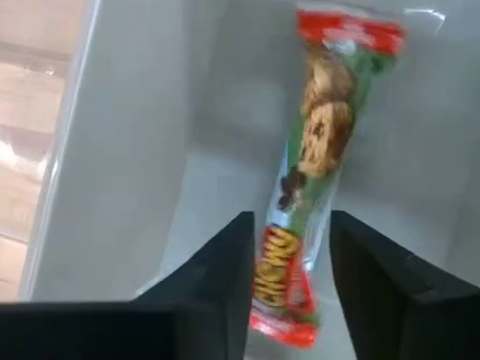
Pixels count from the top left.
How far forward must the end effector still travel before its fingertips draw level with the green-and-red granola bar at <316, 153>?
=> 0.016 m
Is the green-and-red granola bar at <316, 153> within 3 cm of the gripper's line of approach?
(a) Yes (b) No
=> (a) Yes
